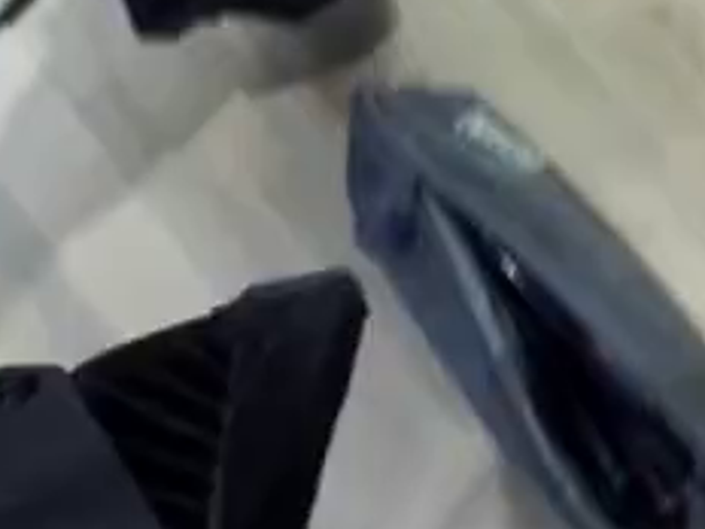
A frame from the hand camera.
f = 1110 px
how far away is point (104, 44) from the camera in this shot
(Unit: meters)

0.554 meters

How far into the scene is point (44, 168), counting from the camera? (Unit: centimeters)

55.4 centimeters

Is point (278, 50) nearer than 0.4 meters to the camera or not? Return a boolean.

false

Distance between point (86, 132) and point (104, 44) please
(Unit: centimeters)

4.3 centimeters

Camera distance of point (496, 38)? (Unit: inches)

19.9 inches

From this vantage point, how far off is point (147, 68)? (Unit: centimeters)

54.7 centimeters

